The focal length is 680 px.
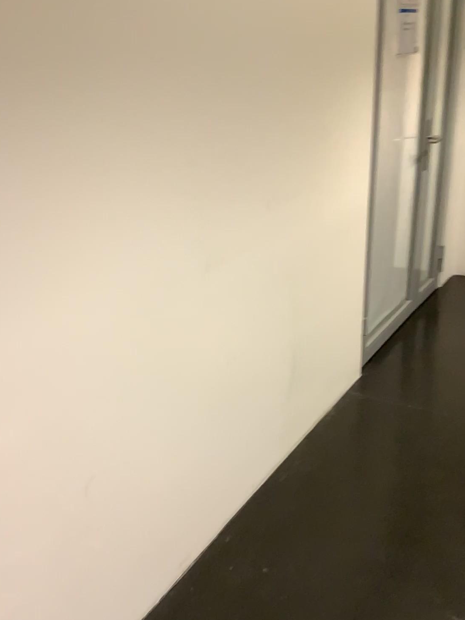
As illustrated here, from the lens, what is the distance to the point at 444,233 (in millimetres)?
4718

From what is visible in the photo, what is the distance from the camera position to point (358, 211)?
10.3 feet

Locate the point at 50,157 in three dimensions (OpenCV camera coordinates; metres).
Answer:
(-0.38, -0.32, 1.41)

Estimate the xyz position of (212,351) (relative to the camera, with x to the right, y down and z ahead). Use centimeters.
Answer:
(-6, 13, 214)

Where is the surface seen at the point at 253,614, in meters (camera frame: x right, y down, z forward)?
(0.06, 0.91, 1.99)

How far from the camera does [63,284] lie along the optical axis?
151 centimetres

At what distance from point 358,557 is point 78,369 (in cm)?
119

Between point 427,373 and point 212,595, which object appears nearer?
point 212,595

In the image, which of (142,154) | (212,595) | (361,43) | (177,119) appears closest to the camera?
(142,154)

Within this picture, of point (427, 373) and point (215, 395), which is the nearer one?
point (215, 395)

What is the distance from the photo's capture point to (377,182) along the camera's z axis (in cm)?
348

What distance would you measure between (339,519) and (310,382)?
27.5 inches

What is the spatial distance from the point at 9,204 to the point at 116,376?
1.86ft

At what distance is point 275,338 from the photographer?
8.38ft

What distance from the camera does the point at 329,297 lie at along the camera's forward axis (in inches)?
117

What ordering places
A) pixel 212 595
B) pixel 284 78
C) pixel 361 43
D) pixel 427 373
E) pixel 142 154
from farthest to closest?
pixel 427 373 > pixel 361 43 > pixel 284 78 > pixel 212 595 > pixel 142 154

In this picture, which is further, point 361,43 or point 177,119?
point 361,43

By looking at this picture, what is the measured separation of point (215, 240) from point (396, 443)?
4.37 feet

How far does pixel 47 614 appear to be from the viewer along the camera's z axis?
1614 mm

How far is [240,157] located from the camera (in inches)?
83.3

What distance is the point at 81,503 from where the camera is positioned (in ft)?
5.48

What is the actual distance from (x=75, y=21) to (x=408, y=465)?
2.05 meters

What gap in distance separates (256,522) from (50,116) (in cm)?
160
